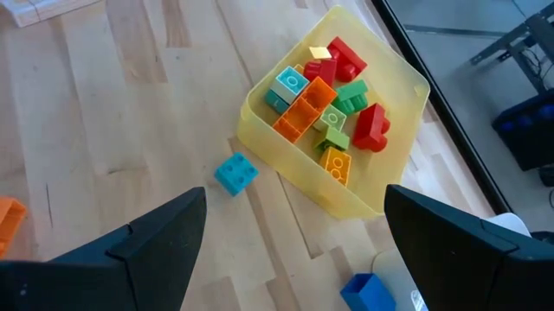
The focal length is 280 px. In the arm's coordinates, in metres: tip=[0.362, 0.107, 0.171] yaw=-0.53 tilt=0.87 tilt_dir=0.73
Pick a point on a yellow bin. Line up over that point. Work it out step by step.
Yellow bin: at (404, 86)
Where the gripper would land: (220, 255)
Gap right in the picture ≈ 0.258 m
Gap up in the picture ≈ 0.254 m
Picture right, in the arm's axes = (cos(yaw), sin(yaw)) = (cos(-0.53), sin(-0.53)) = (0.863, -0.506)
Picture up, in the arm's axes = (-sin(yaw), cos(yaw)) = (0.506, 0.863)
Move = gap right · picture right + gap up · picture up = 0.258 · (0.863, -0.506) + 0.254 · (0.506, 0.863) = (0.351, 0.089) m
Target = tip + move = (0.362, 0.107) + (0.351, 0.089) = (0.713, 0.196) m
Distance to move = √(0.351² + 0.089²) = 0.362 m
Lined up before moving (within 0.02 m)? 0.362 ≥ 0.02, so no
